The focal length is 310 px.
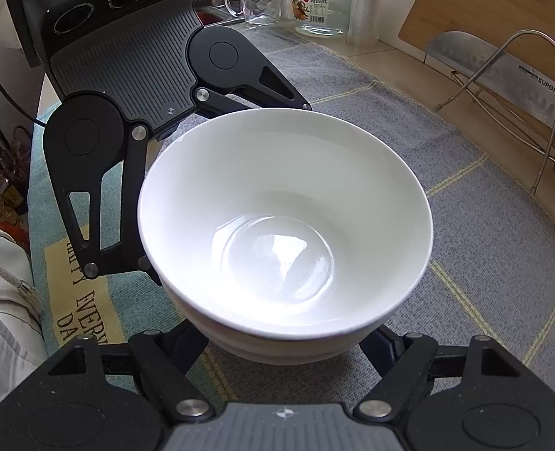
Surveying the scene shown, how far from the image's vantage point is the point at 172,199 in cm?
11.4

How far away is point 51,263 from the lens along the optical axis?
197mm

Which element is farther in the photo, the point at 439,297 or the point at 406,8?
the point at 406,8

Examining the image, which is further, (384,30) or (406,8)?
(384,30)

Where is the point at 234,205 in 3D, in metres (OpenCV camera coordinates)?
(-0.020, -0.009, 0.142)

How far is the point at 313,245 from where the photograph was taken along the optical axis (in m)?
0.142

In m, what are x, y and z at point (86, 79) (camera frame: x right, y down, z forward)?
(-0.091, -0.071, 0.115)

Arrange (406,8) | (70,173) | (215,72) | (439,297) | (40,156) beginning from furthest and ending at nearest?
1. (406,8)
2. (40,156)
3. (439,297)
4. (215,72)
5. (70,173)

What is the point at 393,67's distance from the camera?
0.377 metres

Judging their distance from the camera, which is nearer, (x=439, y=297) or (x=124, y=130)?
(x=124, y=130)

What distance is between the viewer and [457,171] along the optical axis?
248mm

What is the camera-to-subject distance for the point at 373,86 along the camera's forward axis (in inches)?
12.99

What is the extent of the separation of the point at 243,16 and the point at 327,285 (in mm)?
562

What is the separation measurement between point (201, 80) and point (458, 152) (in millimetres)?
246

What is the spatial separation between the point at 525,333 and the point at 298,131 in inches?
8.03

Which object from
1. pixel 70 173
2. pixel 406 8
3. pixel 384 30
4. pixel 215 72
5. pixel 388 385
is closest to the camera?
pixel 388 385

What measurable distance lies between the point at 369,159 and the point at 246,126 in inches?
2.21

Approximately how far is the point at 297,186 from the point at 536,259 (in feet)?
0.712

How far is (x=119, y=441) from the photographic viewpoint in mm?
40

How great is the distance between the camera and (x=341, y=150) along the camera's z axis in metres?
0.136

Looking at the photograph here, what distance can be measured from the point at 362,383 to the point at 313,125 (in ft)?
0.444

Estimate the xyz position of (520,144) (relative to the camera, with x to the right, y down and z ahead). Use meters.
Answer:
(0.297, -0.106, 0.284)

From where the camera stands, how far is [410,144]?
266 millimetres
